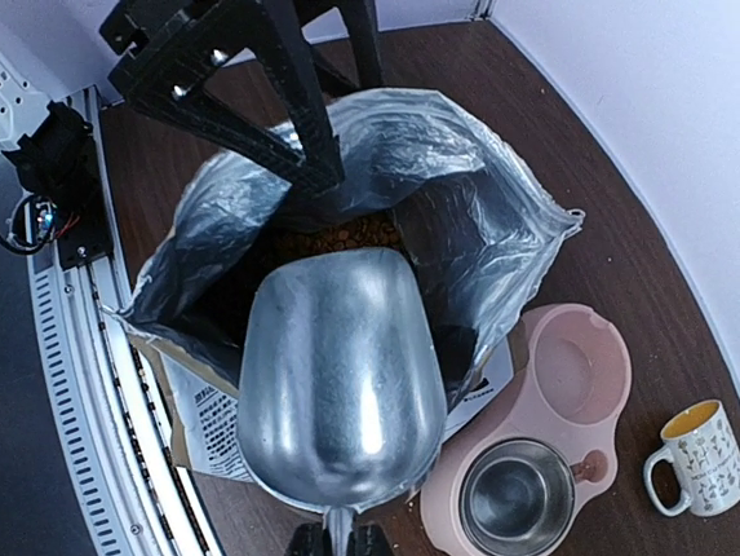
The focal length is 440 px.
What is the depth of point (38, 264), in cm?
45.3
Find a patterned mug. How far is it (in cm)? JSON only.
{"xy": [701, 451], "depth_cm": 34.9}
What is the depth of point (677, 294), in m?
0.497
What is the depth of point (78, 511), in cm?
36.5
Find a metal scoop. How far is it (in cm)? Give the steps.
Pixel: (342, 407)
Edges: (244, 459), (446, 409)
Size in pixels = sqrt((446 - 244)**2 + (459 - 409)**2) = 208 px
Real size ~ 5.8 cm
Depth = focal length * real size / size in pixels = 440 * 5.8 / 208 = 12.3 cm
